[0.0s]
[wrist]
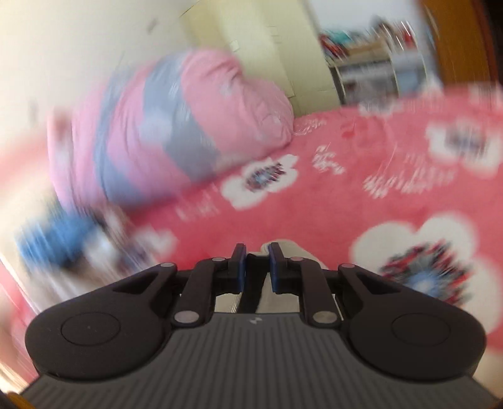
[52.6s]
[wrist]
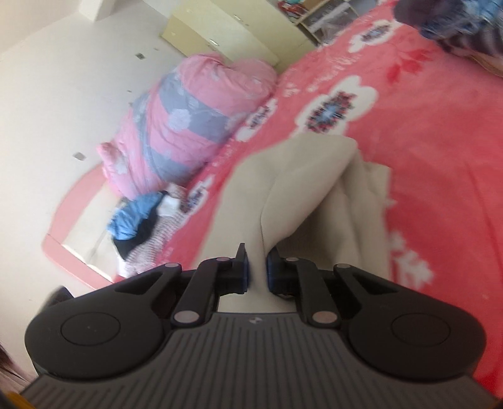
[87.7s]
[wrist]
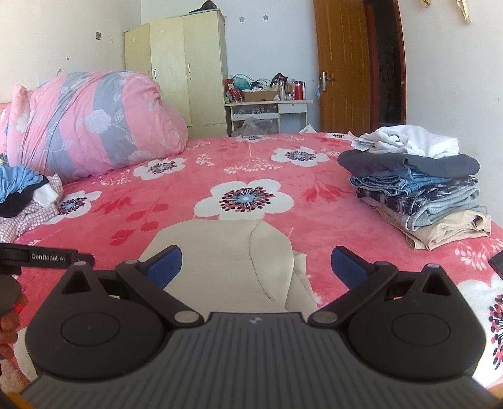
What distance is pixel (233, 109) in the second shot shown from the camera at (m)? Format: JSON {"result_m": 1.00}
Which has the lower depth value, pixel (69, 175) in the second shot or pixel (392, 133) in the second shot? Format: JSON {"result": "pixel (392, 133) in the second shot"}
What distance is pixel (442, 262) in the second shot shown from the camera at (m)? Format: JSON {"result_m": 0.13}
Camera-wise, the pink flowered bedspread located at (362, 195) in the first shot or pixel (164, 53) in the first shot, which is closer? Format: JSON {"result": "pink flowered bedspread located at (362, 195) in the first shot"}
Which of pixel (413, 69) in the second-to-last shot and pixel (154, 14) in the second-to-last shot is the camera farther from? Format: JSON {"result": "pixel (154, 14) in the second-to-last shot"}
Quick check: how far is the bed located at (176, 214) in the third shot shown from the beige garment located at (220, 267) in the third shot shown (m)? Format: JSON {"result_m": 0.31}
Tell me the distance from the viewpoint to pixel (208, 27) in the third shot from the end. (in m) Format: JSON {"result_m": 1.73}
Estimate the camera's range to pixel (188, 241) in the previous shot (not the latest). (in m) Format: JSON {"result_m": 0.65}
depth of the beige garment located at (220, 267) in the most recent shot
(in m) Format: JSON {"result_m": 0.29}
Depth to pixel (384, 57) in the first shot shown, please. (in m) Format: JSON {"result_m": 1.40}
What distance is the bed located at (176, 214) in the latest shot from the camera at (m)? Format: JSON {"result_m": 0.55}
